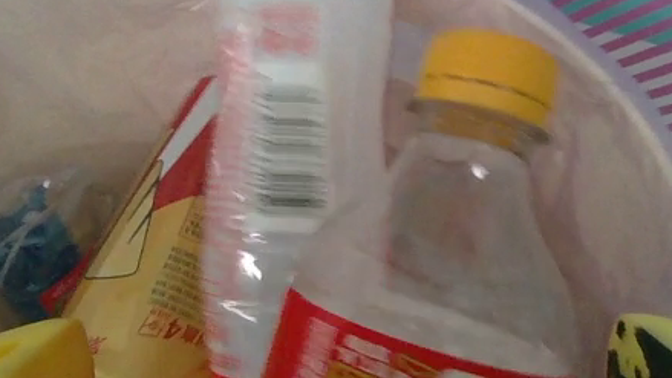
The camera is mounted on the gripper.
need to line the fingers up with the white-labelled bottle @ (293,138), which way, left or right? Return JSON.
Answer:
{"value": "left"}
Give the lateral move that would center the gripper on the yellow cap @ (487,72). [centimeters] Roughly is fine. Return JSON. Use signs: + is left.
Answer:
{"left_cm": -3}
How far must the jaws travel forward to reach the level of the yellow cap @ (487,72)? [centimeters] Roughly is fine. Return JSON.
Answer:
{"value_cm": 5}
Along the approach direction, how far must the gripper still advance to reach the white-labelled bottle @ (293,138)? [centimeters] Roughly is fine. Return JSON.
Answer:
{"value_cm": 8}
